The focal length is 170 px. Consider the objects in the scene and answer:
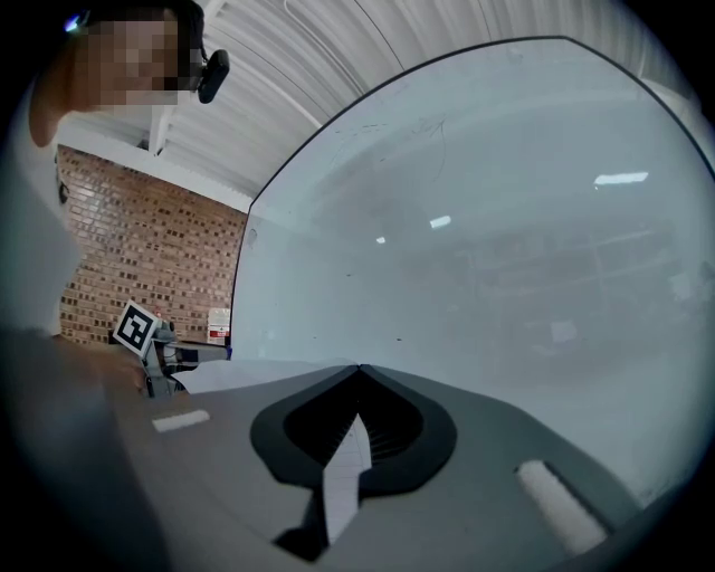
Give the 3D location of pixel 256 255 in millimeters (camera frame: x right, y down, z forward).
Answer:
(-296, -84, 438)

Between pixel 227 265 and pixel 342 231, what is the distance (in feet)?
6.41

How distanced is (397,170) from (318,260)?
0.16 m

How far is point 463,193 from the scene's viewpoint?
135 millimetres

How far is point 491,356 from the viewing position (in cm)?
10.3

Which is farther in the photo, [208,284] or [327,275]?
[208,284]

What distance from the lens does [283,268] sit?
31.3cm

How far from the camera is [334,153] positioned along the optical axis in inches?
11.24

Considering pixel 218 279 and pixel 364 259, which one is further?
pixel 218 279

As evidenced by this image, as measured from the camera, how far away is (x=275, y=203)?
0.42 m

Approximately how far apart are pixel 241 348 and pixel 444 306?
0.53 meters

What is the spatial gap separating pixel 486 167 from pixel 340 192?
0.660ft

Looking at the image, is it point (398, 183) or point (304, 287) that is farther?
point (304, 287)

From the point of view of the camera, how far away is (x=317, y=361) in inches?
8.31

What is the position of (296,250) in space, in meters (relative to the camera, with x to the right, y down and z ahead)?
(-0.114, -0.061, 0.293)

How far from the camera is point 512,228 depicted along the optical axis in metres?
0.11

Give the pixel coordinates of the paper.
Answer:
(341,480)

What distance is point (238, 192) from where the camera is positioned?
1624 mm
